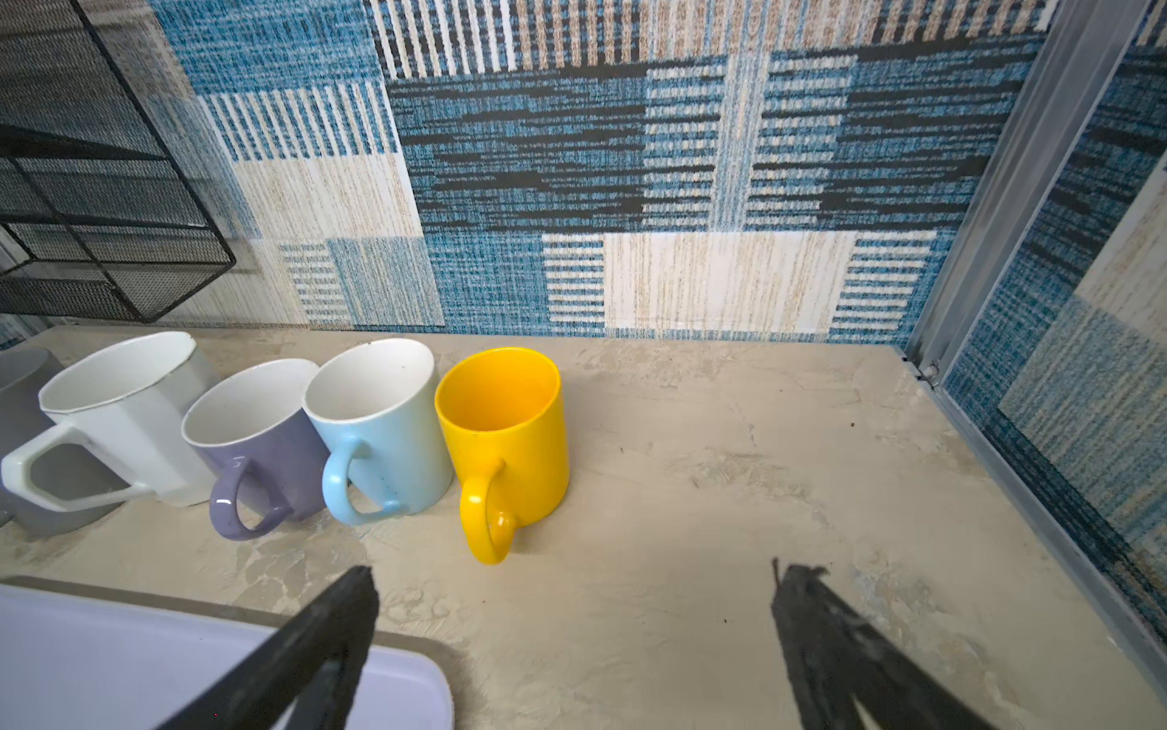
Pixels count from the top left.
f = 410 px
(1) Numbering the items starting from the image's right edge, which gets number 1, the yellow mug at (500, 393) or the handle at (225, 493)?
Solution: the yellow mug
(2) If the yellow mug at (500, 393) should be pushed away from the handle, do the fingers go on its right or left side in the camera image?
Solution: left
